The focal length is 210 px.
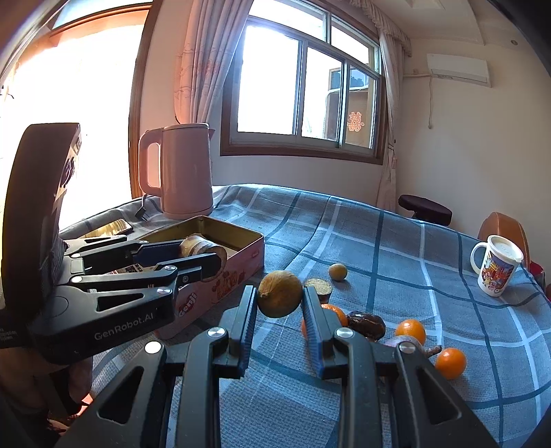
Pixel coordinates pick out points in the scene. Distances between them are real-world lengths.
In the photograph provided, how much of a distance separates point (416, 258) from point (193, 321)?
16.17 inches

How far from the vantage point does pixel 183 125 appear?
15.39 inches

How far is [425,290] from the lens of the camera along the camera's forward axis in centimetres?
27.2

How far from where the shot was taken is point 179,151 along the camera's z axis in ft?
1.38

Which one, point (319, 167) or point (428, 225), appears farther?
point (319, 167)

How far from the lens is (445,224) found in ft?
5.11

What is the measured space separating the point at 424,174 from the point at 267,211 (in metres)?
2.35

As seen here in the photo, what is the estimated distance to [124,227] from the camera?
1.275 feet

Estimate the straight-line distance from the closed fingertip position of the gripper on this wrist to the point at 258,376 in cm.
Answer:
9.3

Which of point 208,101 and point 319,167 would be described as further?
point 319,167

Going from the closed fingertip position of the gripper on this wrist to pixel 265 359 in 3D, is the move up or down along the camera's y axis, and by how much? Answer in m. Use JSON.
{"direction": "down", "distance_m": 0.079}

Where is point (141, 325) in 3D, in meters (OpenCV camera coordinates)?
(-0.063, 0.041, 0.077)

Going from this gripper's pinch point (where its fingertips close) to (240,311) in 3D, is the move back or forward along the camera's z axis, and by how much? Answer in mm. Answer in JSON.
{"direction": "back", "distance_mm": 35}

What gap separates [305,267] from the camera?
325 mm

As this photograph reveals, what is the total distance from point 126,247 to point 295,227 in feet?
1.17

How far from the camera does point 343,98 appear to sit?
1567mm

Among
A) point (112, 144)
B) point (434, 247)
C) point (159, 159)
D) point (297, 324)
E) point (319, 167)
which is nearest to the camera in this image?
point (297, 324)

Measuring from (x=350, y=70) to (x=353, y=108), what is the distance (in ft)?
1.38

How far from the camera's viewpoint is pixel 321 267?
0.33 m

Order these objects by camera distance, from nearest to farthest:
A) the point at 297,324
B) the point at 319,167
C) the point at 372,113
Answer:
the point at 297,324 < the point at 319,167 < the point at 372,113

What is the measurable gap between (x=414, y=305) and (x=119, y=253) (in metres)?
0.35

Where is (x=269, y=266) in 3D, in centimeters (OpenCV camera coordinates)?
(-1.3, 4.4, 32.2)

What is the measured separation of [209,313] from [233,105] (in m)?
1.26

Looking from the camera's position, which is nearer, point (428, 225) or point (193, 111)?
point (428, 225)

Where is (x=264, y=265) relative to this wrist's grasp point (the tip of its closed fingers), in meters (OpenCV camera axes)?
(-0.021, 0.007, 0.197)

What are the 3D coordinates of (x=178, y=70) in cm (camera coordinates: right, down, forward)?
(-53.3, -89.3, 77.4)

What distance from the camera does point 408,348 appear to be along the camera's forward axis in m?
0.06
